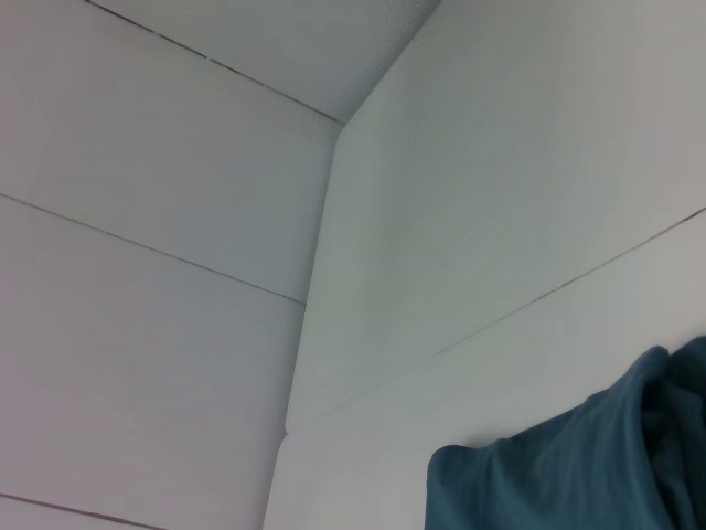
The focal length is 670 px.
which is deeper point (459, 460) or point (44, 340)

Out of point (459, 460) and point (44, 340), the one further from the camera is point (44, 340).

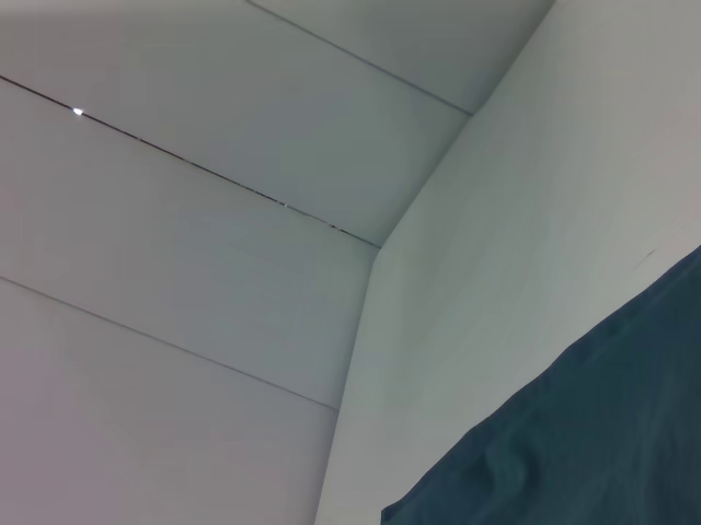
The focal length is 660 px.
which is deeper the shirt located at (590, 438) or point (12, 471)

Out of the shirt located at (590, 438) and point (12, 471), the one further from the camera is point (12, 471).

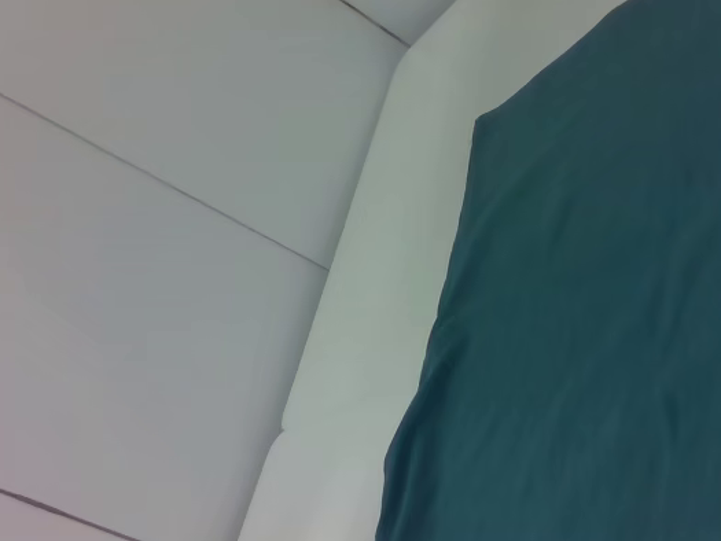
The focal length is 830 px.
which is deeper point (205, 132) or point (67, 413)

Out of point (205, 132) and point (67, 413), the one further from the camera is point (205, 132).

